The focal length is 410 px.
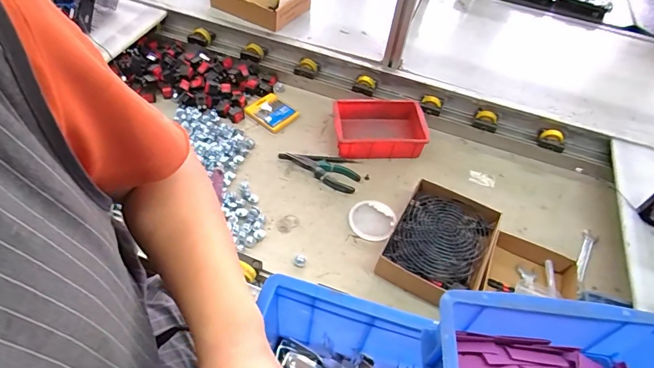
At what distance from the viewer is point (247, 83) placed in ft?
3.18

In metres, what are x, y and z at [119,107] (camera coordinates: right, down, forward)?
(-0.127, -0.047, 0.248)

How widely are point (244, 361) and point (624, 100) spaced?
1.21 m

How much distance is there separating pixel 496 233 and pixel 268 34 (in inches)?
27.81

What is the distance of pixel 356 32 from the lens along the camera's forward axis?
106.8 cm

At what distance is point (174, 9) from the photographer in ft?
3.43

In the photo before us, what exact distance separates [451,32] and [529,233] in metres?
0.71

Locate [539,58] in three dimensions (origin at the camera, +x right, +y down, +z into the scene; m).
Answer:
(0.685, -0.403, 1.306)

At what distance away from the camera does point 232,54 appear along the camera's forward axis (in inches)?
40.59

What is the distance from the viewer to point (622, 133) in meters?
0.89

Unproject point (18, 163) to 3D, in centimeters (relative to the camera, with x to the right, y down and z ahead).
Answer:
(-14.1, -1.0, 18.6)

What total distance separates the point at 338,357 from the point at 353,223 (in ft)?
0.96

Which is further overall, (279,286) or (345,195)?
(345,195)

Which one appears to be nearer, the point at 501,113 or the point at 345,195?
the point at 345,195

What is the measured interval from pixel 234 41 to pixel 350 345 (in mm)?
819

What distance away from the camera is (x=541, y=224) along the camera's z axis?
82.2 cm

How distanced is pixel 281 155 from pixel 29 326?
0.69 m

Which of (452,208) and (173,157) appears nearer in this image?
(173,157)

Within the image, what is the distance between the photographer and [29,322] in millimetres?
183

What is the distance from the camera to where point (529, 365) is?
0.38 m

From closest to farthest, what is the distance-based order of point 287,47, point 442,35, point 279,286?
point 279,286 → point 287,47 → point 442,35

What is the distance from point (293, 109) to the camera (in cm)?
95.2

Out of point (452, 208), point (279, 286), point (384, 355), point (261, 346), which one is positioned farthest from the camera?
point (452, 208)
